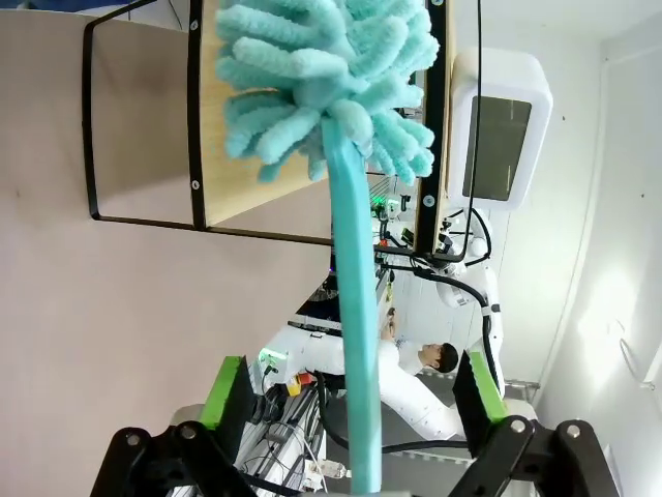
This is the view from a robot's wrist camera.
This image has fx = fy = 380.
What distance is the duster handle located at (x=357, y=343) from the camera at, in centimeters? Its depth is about 12.4 cm.
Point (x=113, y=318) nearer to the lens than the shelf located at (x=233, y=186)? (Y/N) N
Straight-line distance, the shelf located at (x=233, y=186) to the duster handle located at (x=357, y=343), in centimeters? roughly 24.1 cm
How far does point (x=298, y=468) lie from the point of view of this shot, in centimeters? It's 118.8 cm away.
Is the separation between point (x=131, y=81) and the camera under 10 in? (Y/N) N
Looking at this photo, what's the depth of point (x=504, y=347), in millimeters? About 3752 mm.
